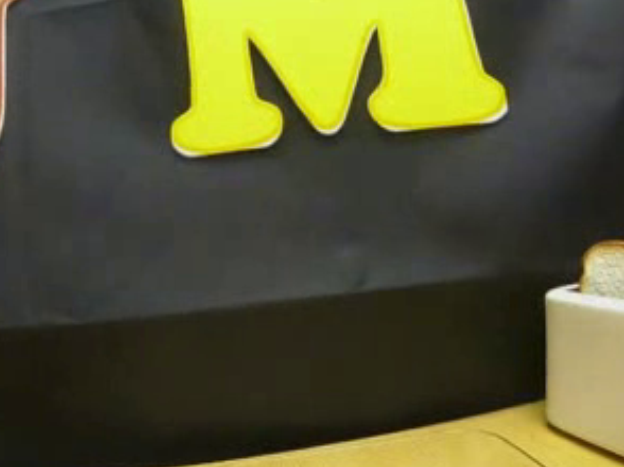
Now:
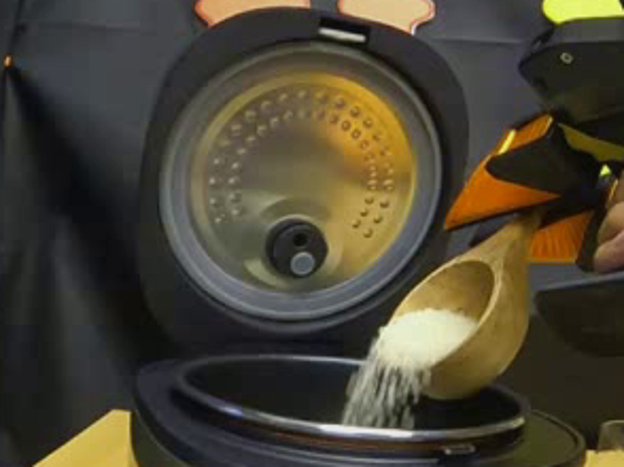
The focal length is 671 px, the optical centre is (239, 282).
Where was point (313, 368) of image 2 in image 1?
out of view
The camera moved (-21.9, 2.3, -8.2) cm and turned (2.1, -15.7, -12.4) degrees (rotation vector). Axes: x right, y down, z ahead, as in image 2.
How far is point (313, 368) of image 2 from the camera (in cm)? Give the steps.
Same point in image 1: out of view, so can't triangulate
Depth ≈ 40.7 cm
